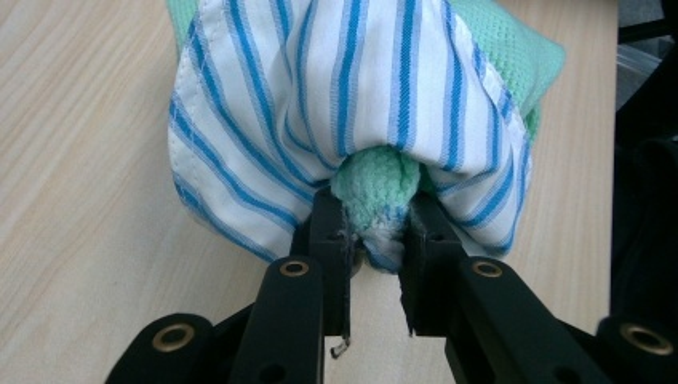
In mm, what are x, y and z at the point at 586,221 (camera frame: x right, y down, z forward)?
(144, 18, 199)

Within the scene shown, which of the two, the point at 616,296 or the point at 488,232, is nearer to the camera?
the point at 488,232

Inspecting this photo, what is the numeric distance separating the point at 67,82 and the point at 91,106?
1.9cm

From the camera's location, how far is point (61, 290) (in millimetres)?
146

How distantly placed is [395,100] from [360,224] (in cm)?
3.3

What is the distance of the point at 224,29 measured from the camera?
0.09 m

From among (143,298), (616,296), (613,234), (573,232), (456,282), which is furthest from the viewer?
(613,234)

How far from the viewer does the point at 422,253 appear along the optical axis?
3.03 inches

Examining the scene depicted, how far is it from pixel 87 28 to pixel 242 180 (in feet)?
0.54

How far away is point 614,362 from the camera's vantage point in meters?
0.06

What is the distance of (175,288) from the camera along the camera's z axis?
15.3 cm

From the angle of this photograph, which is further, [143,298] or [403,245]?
[143,298]

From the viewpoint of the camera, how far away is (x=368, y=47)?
0.246 feet

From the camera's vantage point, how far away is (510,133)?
85 mm

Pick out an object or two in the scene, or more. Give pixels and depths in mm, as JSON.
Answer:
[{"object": "green knitted cloth", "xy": [376, 181], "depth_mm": 86}, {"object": "striped cloth", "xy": [336, 96], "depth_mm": 77}]

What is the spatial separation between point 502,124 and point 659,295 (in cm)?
27.1

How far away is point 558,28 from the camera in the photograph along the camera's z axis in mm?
245

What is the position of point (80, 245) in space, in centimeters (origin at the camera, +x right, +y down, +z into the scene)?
(-11.4, 2.4, 15.2)
